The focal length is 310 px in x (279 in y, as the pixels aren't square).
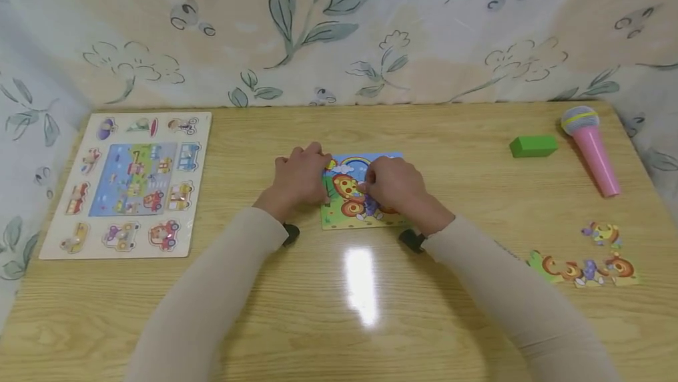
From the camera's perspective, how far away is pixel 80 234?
0.472m

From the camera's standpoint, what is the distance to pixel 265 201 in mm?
405

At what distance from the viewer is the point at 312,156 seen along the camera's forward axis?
0.461 metres

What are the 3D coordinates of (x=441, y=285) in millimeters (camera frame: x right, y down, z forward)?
(151, 154, 462)

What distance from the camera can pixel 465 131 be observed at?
58.7 cm

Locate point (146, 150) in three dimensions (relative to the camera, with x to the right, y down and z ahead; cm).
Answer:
(-33.7, -7.8, 54.0)

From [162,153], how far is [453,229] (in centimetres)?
48.6

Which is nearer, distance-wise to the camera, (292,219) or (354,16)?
(354,16)

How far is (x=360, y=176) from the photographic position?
0.532m

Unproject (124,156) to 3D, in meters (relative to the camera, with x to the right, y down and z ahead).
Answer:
(-0.371, -0.067, 0.533)

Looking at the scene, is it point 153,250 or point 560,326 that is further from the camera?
point 153,250

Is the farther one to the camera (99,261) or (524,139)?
(524,139)

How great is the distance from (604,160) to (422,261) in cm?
36.5

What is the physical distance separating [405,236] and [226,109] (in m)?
0.417

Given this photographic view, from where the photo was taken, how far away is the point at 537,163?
0.557 meters

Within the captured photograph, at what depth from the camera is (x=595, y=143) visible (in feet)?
1.783

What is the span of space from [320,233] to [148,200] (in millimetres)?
288

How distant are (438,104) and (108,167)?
60.9 centimetres

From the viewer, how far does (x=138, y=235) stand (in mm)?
474

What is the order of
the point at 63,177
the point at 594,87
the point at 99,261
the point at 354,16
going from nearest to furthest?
1. the point at 354,16
2. the point at 99,261
3. the point at 63,177
4. the point at 594,87

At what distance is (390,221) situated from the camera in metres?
0.495

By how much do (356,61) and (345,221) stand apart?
0.918ft

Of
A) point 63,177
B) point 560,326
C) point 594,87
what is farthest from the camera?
point 594,87
